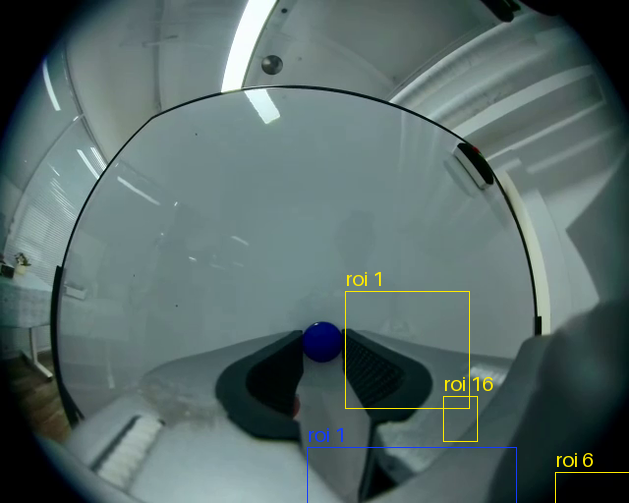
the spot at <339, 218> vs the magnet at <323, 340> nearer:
the magnet at <323, 340>
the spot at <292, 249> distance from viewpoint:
12.0 cm
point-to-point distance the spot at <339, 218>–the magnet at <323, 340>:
10.4 cm
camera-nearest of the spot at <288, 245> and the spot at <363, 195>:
the spot at <288, 245>
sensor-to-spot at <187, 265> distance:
10.6 cm
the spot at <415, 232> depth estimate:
13.9 cm
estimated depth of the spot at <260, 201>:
13.2 cm
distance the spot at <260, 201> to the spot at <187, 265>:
8.9 cm
